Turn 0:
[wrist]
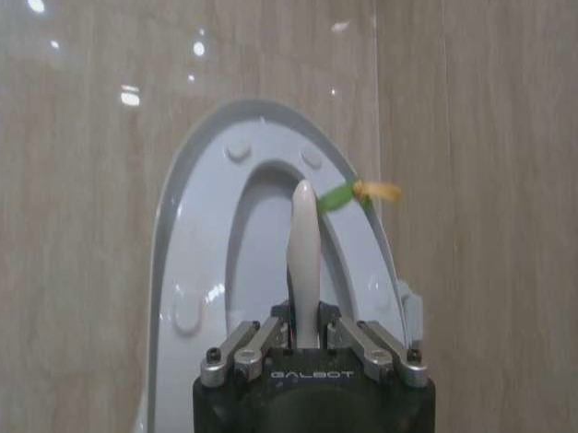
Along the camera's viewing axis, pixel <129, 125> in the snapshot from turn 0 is 28.5 inches out.
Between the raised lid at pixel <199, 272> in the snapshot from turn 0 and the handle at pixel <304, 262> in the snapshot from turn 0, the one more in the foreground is the handle.
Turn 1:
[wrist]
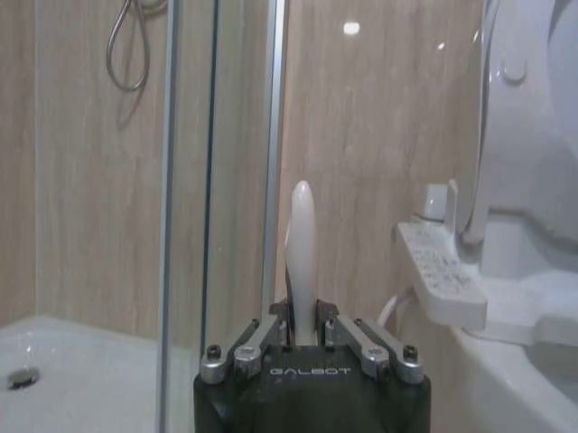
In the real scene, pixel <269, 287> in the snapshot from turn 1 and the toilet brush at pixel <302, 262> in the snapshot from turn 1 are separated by 28.6 inches, point to point.
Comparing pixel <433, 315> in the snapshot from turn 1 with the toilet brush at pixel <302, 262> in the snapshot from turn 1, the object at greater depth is pixel <433, 315> in the snapshot from turn 1.
